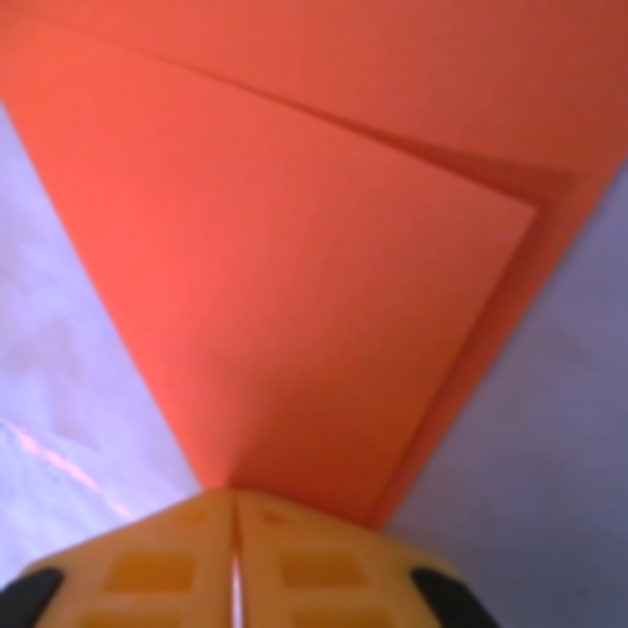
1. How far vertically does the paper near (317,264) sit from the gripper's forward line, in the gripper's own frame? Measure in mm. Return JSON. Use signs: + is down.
{"down_mm": -50}
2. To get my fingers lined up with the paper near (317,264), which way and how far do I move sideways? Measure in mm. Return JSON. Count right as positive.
{"right_mm": 9}
